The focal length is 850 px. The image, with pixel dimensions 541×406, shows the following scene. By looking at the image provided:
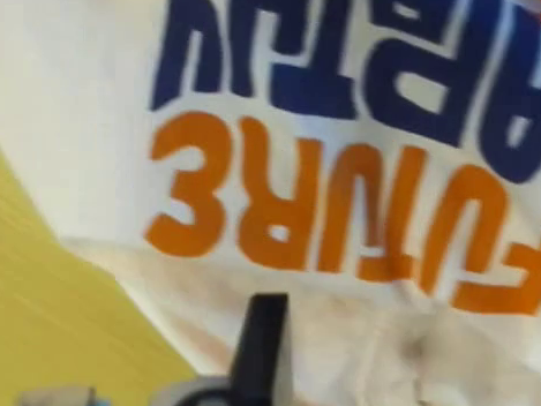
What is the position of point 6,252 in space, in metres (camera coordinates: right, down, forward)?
(-0.092, 0.018, 0.311)

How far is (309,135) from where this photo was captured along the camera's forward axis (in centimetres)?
25.0

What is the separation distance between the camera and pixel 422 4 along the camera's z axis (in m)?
0.230

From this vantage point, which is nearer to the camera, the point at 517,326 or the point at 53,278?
the point at 517,326

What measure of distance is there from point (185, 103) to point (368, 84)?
54 mm

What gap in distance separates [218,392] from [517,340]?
16.2 cm

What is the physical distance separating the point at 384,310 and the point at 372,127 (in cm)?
6.0

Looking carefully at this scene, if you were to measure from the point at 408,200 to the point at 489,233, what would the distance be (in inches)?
1.04

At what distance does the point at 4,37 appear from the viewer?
10.11 inches

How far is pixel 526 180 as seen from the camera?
0.787ft

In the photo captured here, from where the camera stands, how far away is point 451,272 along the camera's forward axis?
25.5 centimetres

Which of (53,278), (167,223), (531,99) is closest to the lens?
(531,99)

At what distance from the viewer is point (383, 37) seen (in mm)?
235

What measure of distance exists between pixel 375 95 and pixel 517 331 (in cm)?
8.6

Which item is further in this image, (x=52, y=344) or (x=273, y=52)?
(x=52, y=344)

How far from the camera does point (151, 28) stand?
0.810 ft

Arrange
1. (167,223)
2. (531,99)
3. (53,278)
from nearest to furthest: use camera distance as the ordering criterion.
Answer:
(531,99) → (167,223) → (53,278)

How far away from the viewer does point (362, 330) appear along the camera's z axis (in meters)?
0.269

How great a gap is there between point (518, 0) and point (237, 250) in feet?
0.364

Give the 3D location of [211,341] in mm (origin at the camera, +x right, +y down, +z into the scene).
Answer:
(-19, 45, 277)

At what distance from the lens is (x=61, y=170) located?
0.266 metres

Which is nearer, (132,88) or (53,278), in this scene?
(132,88)

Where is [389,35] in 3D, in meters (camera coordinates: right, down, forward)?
(0.033, -0.047, 0.235)
